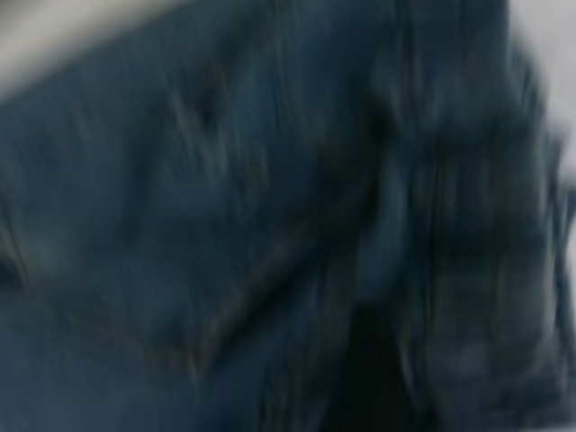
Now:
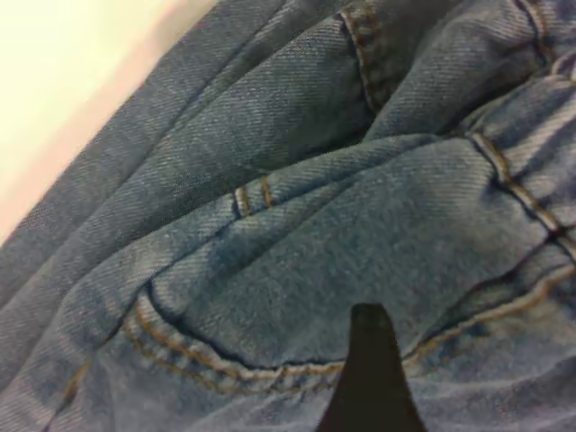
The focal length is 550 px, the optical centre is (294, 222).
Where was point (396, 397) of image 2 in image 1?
on the gripper
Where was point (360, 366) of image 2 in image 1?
on the gripper
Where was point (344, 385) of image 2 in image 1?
on the gripper
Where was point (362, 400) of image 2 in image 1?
on the gripper
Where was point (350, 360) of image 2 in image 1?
on the gripper
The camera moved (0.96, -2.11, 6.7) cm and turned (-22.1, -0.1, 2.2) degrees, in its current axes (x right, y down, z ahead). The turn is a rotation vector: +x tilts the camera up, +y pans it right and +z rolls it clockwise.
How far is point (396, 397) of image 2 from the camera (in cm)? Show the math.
Same point in image 1: it moves with the camera, so can't triangulate
Estimated depth ≈ 8.8 cm
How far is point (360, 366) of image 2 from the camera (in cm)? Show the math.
Same point in image 1: it moves with the camera, so can't triangulate
Estimated depth ≈ 9.8 cm
